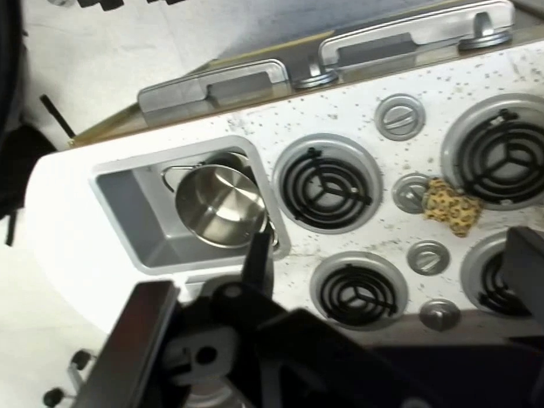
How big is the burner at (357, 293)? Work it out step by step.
True size: about 10.6 cm
Opposite edges: (323, 308), (389, 281)
Size in pixels = sqrt((389 - 323)^2 + (308 - 281)^2) = 71 px
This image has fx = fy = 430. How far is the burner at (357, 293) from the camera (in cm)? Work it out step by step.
Distance from the camera = focal length * true size / size in pixels = 430 * 10.6 / 71 = 64.2 cm
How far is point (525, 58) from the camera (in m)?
0.426
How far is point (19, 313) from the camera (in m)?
1.502
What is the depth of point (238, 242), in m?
0.596
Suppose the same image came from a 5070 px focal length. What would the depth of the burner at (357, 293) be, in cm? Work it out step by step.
Distance from the camera = focal length * true size / size in pixels = 5070 * 10.6 / 71 = 756.9 cm
